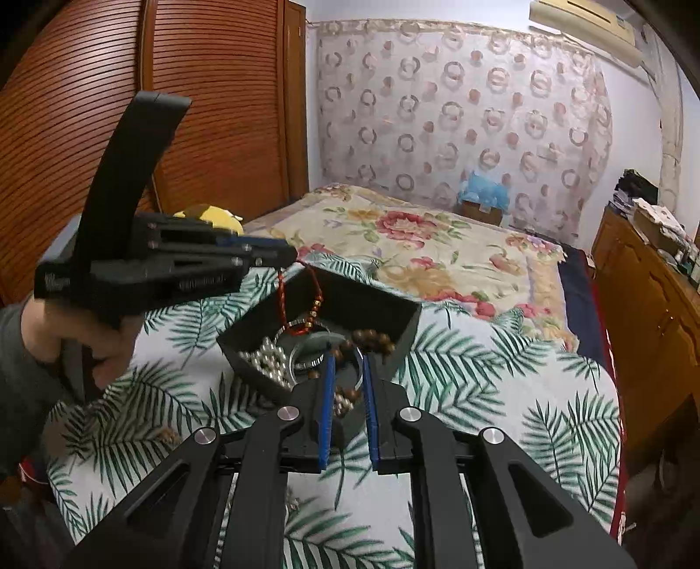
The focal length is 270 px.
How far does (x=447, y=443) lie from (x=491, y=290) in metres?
0.839

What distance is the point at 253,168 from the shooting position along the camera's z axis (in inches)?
43.08

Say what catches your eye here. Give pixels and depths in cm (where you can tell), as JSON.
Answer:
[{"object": "palm-leaf bedspread", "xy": [503, 394], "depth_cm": 21.1}, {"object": "red cord bracelet", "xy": [302, 302]}, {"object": "metal bangle", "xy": [306, 350]}, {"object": "black tray", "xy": [396, 326], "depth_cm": 24.7}]

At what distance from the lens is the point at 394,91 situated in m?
1.557

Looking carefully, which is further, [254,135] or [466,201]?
[466,201]

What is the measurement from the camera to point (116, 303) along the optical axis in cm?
8.5

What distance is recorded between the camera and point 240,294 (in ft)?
1.102

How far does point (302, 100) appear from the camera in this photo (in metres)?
1.745

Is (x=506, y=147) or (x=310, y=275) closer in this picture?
(x=310, y=275)

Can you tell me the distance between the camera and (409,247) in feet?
3.263

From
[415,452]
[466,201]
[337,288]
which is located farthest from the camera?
[466,201]

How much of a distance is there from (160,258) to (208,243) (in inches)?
2.90

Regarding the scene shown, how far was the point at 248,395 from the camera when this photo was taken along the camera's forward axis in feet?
0.727

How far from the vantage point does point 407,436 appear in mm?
72

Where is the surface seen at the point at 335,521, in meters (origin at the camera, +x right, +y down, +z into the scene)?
(-0.009, 0.157, 0.139)

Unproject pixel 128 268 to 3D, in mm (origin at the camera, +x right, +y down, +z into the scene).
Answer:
(-96, -12, 88)

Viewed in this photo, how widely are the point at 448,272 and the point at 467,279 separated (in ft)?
0.231

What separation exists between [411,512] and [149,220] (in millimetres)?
274
